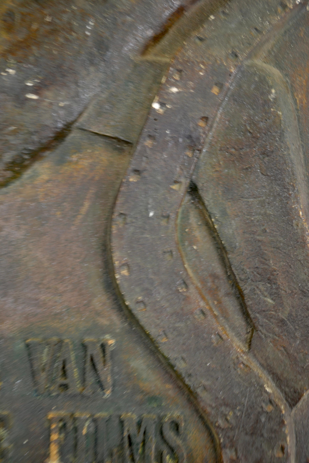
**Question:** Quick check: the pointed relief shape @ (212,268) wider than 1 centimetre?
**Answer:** yes

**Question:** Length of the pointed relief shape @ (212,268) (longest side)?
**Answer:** 8.5 centimetres

